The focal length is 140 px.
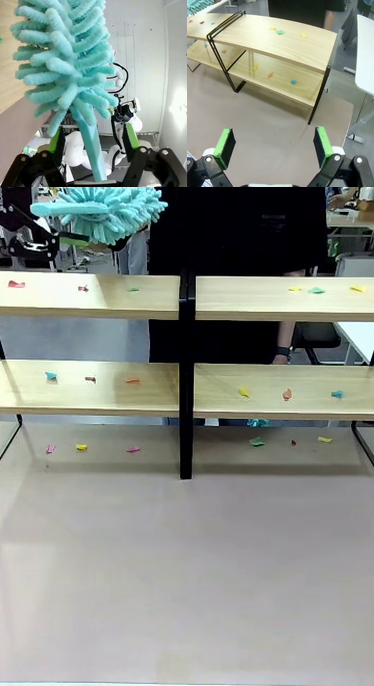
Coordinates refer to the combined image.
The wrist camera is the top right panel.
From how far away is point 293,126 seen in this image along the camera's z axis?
24.15 inches

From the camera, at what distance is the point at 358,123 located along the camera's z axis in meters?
1.14

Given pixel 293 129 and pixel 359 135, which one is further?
pixel 359 135

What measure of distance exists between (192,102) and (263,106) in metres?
0.42

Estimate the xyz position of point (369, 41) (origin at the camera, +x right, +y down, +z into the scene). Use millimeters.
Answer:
(755, -434, 970)

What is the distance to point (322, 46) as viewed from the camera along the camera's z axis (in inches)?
15.24

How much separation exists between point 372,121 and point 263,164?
1.56 m

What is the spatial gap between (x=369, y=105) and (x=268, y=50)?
1721mm

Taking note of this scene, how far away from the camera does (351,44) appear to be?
222.1 centimetres

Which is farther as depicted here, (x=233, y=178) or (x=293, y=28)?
(x=233, y=178)

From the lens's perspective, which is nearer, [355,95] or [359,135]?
[359,135]

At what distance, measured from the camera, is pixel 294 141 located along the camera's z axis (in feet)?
1.89

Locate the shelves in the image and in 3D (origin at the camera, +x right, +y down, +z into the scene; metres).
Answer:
(300, 43), at (0.061, -0.147, 0.395)

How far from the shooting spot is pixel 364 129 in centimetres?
144.1

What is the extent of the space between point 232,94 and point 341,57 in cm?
188.4

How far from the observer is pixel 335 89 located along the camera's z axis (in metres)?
1.73

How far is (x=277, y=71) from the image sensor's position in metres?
0.58

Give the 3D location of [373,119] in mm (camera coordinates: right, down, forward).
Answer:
(1191, 319, 1504)
